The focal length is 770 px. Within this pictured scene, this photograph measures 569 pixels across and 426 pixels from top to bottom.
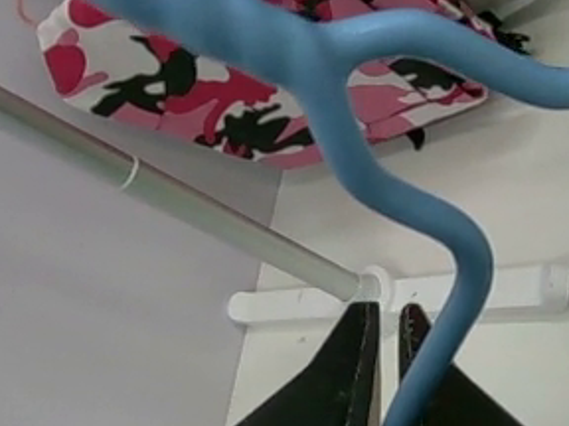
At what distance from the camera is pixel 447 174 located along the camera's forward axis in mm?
639

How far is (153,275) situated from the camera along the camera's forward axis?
717mm

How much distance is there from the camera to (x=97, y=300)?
68.1cm

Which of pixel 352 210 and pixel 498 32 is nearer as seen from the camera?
pixel 498 32

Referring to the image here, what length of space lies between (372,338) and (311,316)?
1.840ft

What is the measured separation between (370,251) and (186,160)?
201mm

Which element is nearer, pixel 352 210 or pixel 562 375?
pixel 562 375

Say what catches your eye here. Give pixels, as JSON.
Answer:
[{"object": "blue hanger", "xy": [325, 52]}]

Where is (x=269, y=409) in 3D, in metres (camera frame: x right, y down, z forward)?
(-0.002, 0.024, 0.097)

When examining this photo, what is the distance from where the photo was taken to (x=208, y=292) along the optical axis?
29.60 inches

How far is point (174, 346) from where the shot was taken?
2.369 feet

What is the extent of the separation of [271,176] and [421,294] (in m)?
0.28

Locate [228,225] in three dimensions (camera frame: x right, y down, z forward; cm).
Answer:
(-3.7, 0.9, 53.6)

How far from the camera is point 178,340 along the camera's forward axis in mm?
726

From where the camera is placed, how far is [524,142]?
58.7 centimetres

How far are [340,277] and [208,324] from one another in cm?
19.6

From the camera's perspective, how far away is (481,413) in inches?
3.54

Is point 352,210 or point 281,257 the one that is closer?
point 281,257
